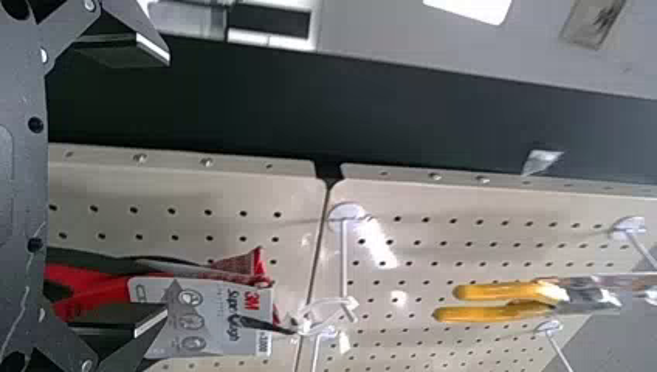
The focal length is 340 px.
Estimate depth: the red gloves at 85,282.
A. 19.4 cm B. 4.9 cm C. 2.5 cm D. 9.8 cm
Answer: A
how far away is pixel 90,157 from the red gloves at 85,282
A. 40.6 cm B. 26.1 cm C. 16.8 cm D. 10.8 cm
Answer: D
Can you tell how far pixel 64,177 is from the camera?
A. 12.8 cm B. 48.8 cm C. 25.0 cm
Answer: C
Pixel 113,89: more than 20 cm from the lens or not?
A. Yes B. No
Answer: A
